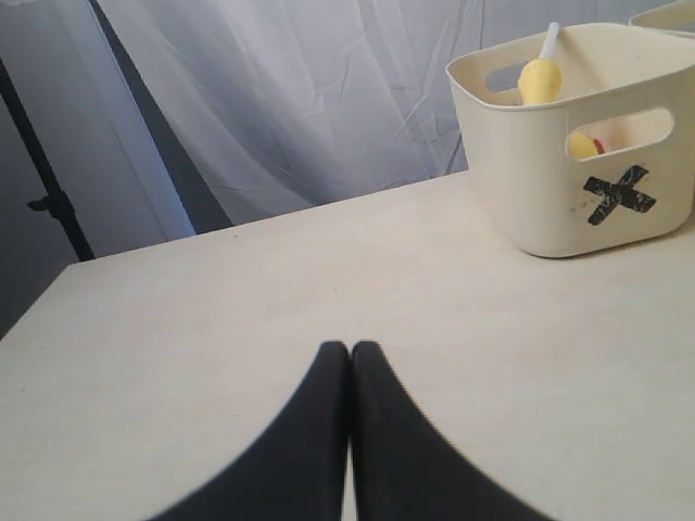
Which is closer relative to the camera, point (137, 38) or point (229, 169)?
point (137, 38)

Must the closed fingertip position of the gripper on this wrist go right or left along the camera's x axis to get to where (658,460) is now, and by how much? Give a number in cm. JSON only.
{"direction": "right", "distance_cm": 16.9}

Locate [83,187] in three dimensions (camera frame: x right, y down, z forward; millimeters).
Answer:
(-512, -95, 1051)

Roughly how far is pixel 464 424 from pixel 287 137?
2.046 ft

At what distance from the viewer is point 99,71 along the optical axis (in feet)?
3.002

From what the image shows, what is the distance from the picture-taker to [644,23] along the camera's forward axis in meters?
0.581

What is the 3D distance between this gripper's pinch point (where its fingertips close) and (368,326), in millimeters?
342

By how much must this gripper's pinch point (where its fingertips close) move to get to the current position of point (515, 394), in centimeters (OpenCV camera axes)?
(11.1, 7.4, 23.8)

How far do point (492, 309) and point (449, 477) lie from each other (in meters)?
0.386

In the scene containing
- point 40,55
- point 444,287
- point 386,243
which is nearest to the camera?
point 444,287

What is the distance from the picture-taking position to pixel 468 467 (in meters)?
0.071

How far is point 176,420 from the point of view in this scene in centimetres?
41.4

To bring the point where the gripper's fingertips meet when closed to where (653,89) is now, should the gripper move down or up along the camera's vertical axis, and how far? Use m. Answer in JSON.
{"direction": "up", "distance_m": 0.137}

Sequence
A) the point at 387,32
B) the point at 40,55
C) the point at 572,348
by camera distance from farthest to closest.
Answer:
the point at 40,55 > the point at 387,32 > the point at 572,348

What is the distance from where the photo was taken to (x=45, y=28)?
2.881 feet

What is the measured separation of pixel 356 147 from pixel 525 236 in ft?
1.401

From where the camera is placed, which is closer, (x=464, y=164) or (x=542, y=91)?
(x=542, y=91)

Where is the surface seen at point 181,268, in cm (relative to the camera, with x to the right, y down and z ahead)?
(-19.8, 3.9, 64.7)

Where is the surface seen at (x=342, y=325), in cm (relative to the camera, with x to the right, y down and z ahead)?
(-0.3, 7.8, 46.8)

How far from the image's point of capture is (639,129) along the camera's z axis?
1.778 ft

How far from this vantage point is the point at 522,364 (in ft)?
1.243

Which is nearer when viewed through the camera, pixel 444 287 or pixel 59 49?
pixel 444 287

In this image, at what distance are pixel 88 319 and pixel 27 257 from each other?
66.2 centimetres

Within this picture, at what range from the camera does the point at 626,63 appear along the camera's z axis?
0.543m

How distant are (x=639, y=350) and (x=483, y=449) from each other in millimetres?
132

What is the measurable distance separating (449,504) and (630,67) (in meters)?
0.580

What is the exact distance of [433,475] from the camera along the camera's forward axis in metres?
0.068
